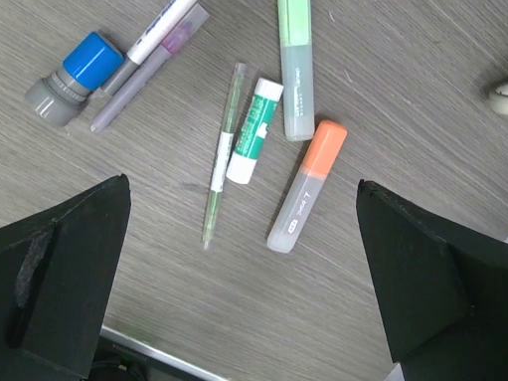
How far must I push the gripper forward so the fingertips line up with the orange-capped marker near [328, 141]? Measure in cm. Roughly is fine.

Approximately 11 centimetres

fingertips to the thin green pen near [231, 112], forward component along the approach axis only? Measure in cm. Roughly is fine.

Approximately 13 centimetres

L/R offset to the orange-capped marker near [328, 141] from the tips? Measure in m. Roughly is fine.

Right: 0.06 metres

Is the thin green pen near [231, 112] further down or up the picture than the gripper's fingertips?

Up

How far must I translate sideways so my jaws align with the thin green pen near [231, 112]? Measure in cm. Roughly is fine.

Left: 1 centimetre

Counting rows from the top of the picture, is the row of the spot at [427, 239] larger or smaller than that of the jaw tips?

Larger

